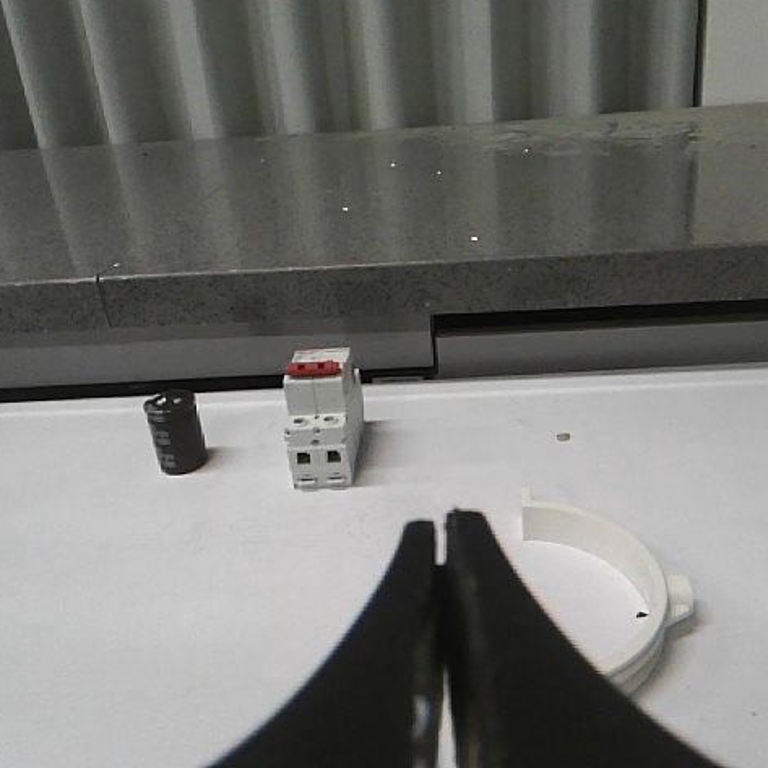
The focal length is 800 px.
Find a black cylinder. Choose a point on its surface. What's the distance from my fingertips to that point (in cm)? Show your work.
Where the fingertips would meet: pixel (458, 578), depth ≈ 11.7 cm
Black cylinder: pixel (171, 411), depth ≈ 48.7 cm
Ahead = object depth − fingertip depth = 48.7 − 11.7 = 37.0 cm
Right of the fingertips ≈ -16.5 cm
Down from the fingertips ≈ 0.0 cm
Distance = √(ahead² + right² + down²) = √(37.0² + (-16.5)² + 0.0²) = 40.5 cm
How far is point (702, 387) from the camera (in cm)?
56.1
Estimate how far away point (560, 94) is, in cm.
108.1
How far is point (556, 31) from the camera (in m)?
1.05
